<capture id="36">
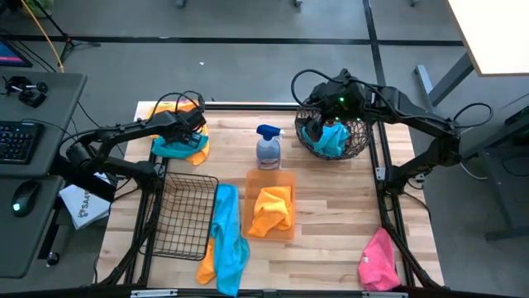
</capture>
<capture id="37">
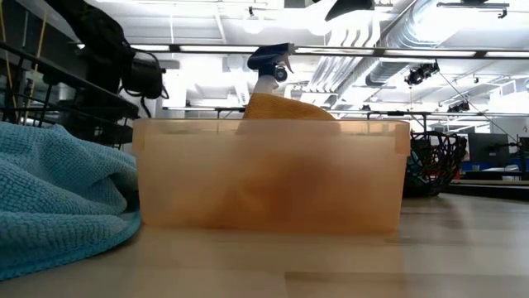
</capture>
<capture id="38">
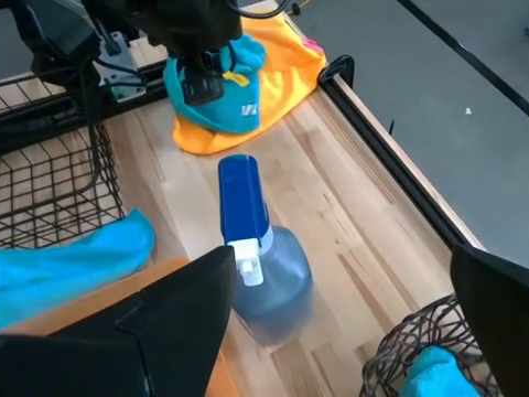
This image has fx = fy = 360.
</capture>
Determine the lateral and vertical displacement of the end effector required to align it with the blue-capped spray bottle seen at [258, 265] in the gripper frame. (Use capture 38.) Left by 0.043 m, down by 0.052 m
